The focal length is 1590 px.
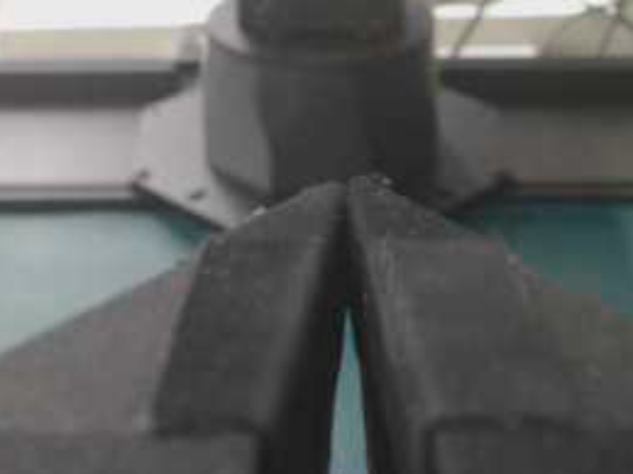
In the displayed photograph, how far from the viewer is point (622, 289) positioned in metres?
0.75

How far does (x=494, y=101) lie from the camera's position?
0.93 meters

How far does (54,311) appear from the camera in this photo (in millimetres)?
727

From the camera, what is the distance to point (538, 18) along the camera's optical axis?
1155 mm

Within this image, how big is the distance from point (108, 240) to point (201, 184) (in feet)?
0.18

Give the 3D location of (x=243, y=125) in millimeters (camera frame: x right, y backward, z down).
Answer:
(-36, -779, -55)

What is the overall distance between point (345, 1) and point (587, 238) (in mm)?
168

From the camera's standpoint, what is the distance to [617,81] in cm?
93.4

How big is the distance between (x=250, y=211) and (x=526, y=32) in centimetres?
43.7

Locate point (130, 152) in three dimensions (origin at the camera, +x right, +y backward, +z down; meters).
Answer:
(-0.102, -0.876, -0.047)

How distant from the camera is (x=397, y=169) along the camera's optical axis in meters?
0.79

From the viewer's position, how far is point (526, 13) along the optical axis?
45.82 inches

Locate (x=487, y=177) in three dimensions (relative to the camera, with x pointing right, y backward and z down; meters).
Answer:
(0.087, -0.809, -0.031)

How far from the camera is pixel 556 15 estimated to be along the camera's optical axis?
3.809ft

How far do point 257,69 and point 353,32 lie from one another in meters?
0.05

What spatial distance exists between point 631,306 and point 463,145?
5.87 inches

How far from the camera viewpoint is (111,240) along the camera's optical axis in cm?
78.4
